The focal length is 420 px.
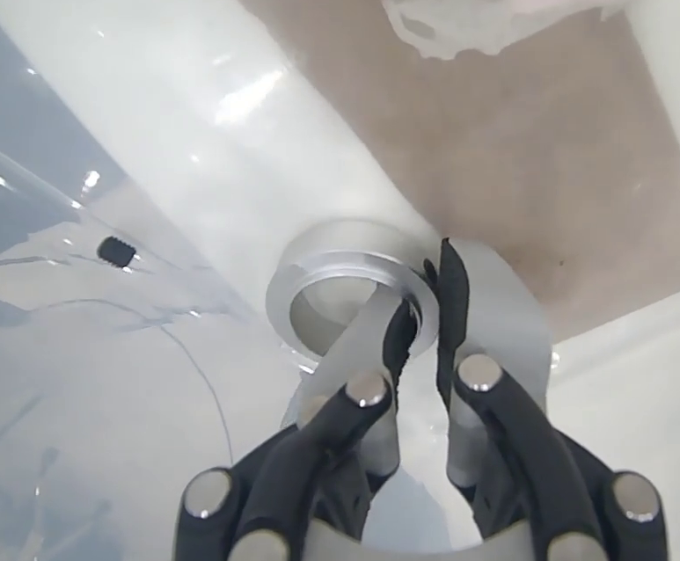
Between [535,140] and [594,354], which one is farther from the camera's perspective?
[594,354]

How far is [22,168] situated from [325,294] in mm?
86

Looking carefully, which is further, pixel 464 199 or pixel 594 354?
pixel 594 354

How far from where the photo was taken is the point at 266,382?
6.81 inches

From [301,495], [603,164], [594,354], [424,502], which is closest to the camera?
[301,495]

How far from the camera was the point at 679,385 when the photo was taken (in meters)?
0.14

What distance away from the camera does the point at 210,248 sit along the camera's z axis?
0.13 m

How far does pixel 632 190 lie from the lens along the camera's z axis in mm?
94

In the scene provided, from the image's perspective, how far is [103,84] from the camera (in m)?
0.10

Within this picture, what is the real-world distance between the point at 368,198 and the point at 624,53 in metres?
0.07

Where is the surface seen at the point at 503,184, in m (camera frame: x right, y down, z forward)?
(0.040, -0.024, 0.100)

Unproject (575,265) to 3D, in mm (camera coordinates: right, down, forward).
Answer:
(67, -4, 112)

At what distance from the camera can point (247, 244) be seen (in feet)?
0.42

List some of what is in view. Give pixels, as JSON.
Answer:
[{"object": "metal ring", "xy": [344, 240]}]

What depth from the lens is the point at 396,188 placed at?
4.20 inches

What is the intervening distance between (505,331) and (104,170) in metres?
0.11

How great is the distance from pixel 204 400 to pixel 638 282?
170mm

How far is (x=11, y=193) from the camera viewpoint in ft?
0.42
